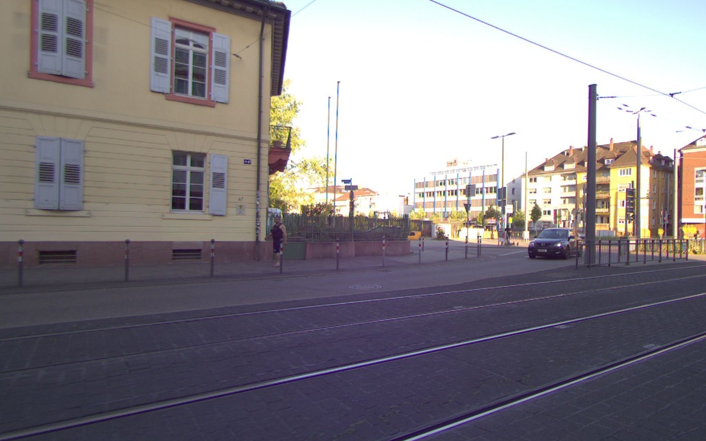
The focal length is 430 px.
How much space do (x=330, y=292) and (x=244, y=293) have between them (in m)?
1.78

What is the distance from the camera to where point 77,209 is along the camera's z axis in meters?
13.5

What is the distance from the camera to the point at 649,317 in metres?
6.41

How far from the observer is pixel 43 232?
13.1 meters

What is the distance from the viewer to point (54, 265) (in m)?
13.0

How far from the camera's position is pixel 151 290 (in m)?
9.21

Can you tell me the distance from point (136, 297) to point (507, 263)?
12.6 m

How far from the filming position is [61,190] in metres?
13.2

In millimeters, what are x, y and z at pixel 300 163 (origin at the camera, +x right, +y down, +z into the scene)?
(-7233, -7734, 61172)

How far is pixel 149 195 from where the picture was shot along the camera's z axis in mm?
14397

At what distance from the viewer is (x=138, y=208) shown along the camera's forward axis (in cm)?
1425

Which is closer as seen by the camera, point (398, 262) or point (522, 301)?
point (522, 301)

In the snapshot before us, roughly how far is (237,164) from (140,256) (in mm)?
4268

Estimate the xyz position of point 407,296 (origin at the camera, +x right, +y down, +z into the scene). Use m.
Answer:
(1.05, 1.42, 8.24)

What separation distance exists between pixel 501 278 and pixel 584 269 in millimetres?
4469

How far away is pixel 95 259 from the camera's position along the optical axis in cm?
1369

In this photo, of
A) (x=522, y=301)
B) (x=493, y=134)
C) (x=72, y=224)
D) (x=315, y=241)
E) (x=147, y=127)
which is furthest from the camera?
(x=493, y=134)

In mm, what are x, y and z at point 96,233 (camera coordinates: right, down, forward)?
(-7829, 388, 13734)

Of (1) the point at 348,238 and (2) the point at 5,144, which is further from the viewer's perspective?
(1) the point at 348,238

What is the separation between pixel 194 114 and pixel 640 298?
1393cm

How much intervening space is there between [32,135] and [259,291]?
886 centimetres

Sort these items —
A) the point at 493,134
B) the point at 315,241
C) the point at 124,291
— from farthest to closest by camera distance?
the point at 493,134 → the point at 315,241 → the point at 124,291

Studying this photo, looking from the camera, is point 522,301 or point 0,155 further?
point 0,155
